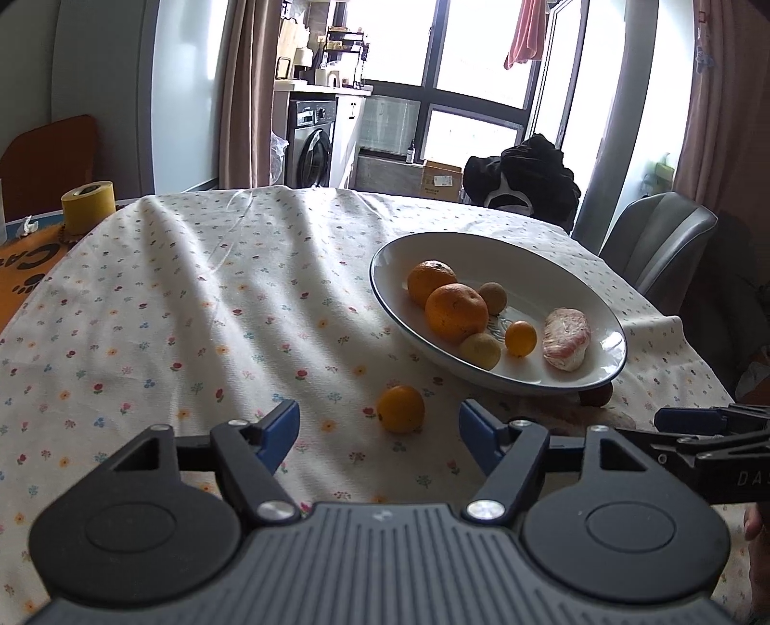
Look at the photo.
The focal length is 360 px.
Up or down in the image: which way must the white bowl at (x=535, y=285) move to reach the small orange fruit at (x=399, y=406)?

Down

i need to know: does the small orange fruit at (x=399, y=406) go farther from the camera or closer to the camera when it's moved to the white bowl at (x=535, y=285)?

Farther

Which way, left or right, should the small orange fruit at (x=399, y=406) be dragged across the image to reach the white bowl at (x=535, y=285)?

Right

Compared with 5cm, is the small orange fruit at (x=399, y=406) narrower?

Yes

